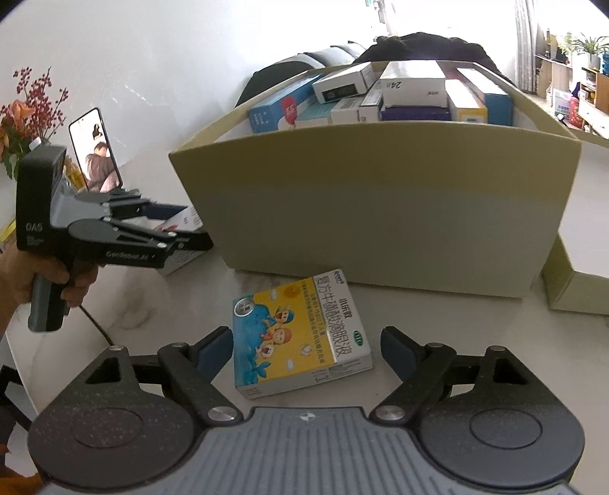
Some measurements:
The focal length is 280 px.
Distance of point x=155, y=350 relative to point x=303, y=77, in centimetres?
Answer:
37.2 cm
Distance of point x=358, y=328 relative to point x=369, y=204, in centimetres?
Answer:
6.8 cm
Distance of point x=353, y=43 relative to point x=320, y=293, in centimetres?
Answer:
296.0 cm
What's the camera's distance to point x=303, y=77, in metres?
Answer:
0.332 m
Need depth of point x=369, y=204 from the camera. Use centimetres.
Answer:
14.6 cm
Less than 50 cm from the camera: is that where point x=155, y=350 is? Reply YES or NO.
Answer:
YES
